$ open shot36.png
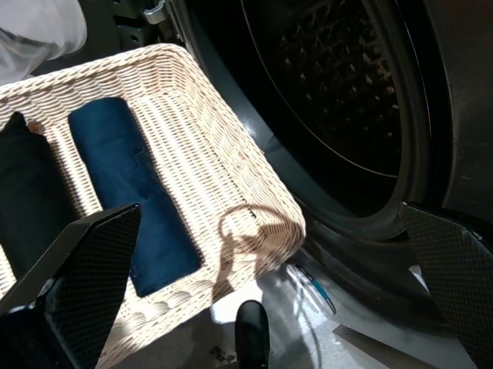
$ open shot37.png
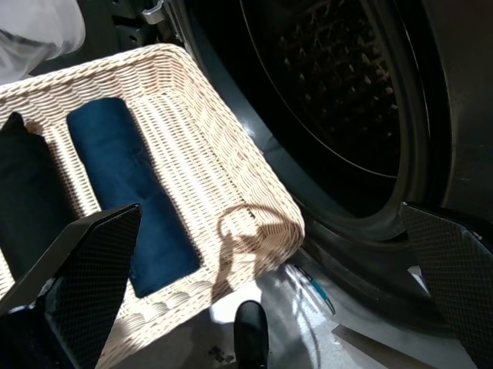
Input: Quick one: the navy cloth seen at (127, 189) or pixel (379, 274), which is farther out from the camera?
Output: navy cloth seen at (127, 189)
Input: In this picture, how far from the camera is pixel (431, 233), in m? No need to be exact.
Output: 0.09
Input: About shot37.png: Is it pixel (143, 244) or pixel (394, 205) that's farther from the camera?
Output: pixel (143, 244)
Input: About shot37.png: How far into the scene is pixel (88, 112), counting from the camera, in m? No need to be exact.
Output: 0.37
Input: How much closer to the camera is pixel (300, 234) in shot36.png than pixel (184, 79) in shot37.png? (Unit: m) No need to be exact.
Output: 0.07
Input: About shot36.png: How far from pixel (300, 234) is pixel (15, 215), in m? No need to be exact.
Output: 0.31
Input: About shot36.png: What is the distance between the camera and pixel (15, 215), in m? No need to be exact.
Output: 0.32
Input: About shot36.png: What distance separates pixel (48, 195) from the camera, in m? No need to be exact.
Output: 0.34
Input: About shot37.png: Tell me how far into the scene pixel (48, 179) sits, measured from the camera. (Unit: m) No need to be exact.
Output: 0.35
